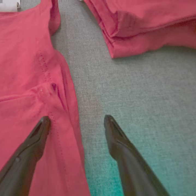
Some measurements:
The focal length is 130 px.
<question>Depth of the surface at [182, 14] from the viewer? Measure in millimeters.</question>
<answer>134 millimeters.</answer>
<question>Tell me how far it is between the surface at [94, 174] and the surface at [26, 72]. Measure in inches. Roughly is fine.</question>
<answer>4 inches.</answer>
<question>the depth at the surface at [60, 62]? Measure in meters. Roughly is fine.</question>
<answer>0.13 meters.</answer>
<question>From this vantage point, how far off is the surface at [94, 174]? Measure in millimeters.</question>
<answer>93 millimeters.</answer>
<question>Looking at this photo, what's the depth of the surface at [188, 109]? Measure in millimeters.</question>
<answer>128 millimeters.</answer>
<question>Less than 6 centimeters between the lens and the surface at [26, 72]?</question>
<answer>No.</answer>
